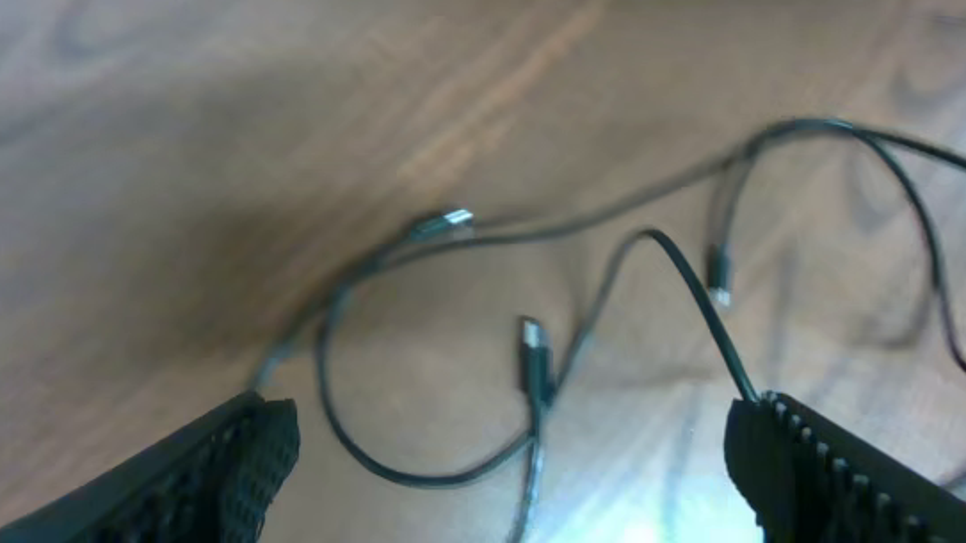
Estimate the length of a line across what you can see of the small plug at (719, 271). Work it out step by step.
Real size ≈ 3.4 cm
Edge pixels: (719, 246), (719, 303)
Size in the image = 303 - 246 = 57 px
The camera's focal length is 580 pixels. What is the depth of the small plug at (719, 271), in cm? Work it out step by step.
Depth = focal length × real size / size in the image = 580 × 3.4 / 57 = 34.6 cm
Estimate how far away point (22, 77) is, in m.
0.349
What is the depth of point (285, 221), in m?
0.332
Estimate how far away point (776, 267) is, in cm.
34.5
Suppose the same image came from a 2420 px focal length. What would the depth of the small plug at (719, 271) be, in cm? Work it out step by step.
Depth = focal length × real size / size in the image = 2420 × 3.4 / 57 = 144.4 cm
